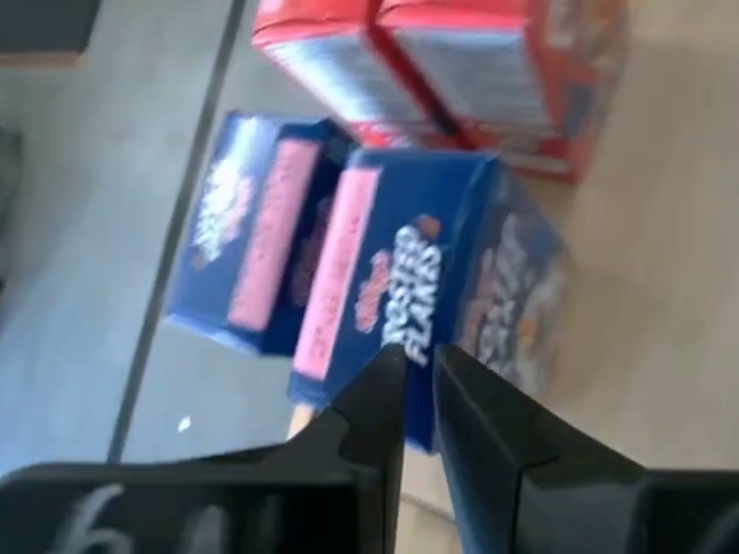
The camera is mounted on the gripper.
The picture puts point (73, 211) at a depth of 209 centimeters.
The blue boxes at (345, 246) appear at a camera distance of 13 centimeters.
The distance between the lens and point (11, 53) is 257 centimeters.
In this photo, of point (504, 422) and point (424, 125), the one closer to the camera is point (504, 422).
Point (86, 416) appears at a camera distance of 180 centimeters.
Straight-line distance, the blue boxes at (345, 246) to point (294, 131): 4 centimeters.
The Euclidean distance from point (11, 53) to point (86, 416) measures 200 centimeters.
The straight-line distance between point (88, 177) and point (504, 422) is 237 centimeters.
